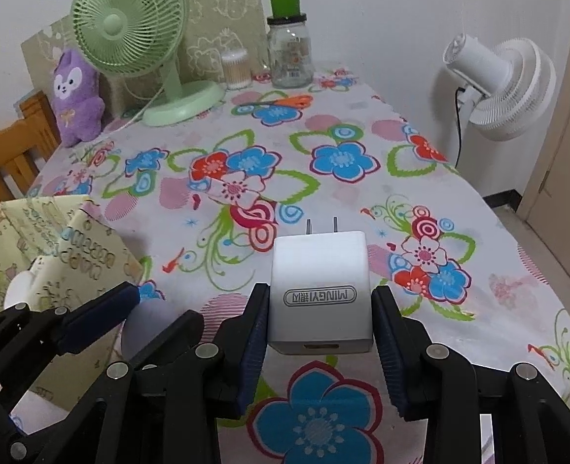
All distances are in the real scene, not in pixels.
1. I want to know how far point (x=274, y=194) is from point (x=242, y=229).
It comes to 2.2 inches.
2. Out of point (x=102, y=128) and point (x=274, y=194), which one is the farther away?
Point (x=102, y=128) is the farther one.
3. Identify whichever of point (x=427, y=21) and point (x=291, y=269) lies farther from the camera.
Farther: point (x=427, y=21)
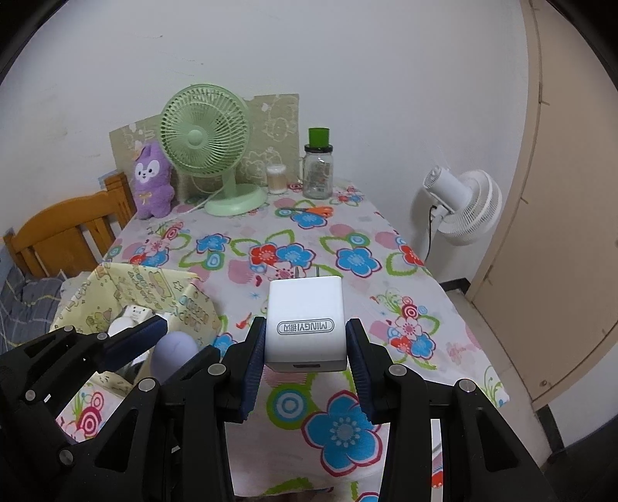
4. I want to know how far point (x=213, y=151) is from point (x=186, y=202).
It comes to 11.1 inches.
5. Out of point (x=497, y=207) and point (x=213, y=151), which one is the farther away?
Point (x=497, y=207) is the farther one.
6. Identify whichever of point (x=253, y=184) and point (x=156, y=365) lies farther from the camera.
Farther: point (x=253, y=184)
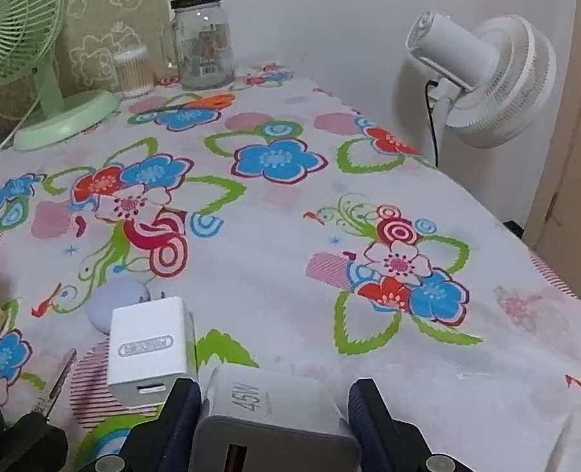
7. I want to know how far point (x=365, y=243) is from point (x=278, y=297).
It comes to 2.8 inches.
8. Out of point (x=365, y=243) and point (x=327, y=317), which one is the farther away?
Point (x=365, y=243) is the farther one.
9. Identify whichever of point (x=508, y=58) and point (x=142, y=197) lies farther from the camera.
Farther: point (x=508, y=58)
